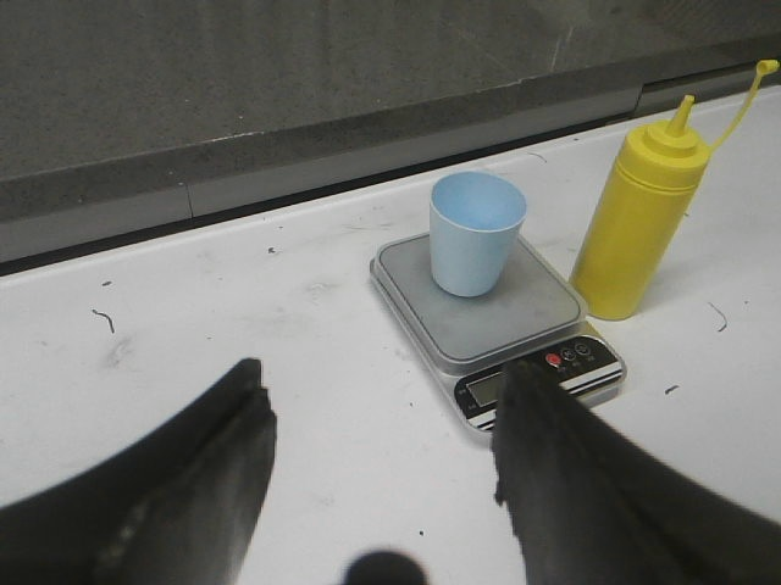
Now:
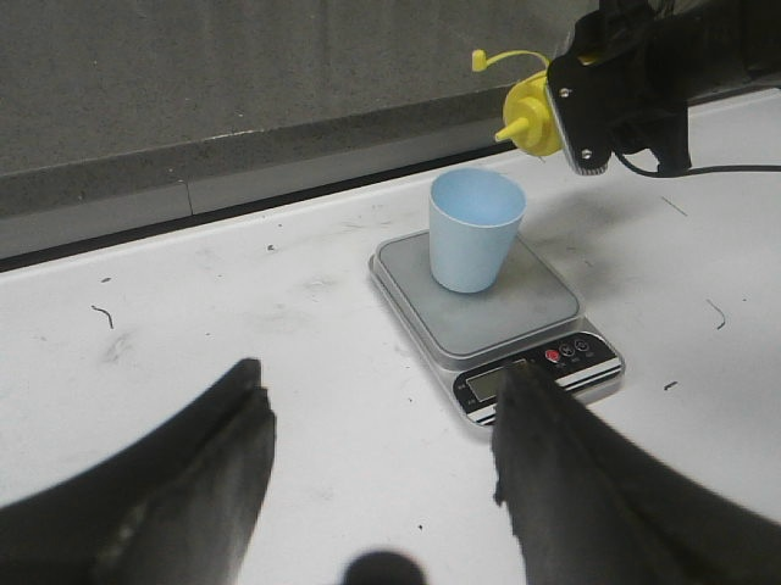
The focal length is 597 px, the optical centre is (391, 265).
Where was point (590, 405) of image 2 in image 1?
[591, 408]
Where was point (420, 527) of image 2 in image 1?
[421, 533]
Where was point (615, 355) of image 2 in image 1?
[616, 359]
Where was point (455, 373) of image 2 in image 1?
[456, 378]
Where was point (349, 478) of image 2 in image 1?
[350, 483]
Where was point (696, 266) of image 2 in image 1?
[697, 267]
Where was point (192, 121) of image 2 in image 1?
[192, 123]
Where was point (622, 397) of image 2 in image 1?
[624, 401]
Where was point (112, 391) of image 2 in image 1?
[114, 396]
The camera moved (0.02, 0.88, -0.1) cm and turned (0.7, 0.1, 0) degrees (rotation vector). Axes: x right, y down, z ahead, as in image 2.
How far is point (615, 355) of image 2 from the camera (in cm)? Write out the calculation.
Same point in image 1: (616, 359)
Lens distortion: small
Corrected for the turn = (616, 359) rotated by (-0.7, -0.1, 0) degrees = (615, 366)
Disparity in y = 366 - 355 = 11 px
Pixels from centre = 366 - 265 = 101 px
Depth = (focal length * move down - pixels from centre * move ahead) / disparity = (597 * 0.88 - 101 * (-0.1)) / 11 = (525.36 - (-10.1)) / 11 = 535.46 / 11 = 48.7 cm
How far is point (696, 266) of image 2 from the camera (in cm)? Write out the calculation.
Same point in image 1: (697, 267)
Lens distortion: small
Corrected for the turn = (697, 267) rotated by (-0.7, -0.1, 0) degrees = (696, 274)
Disparity in y = 274 - 266 = 8 px, too small to triangulate
Estimated depth: about 60.0 cm
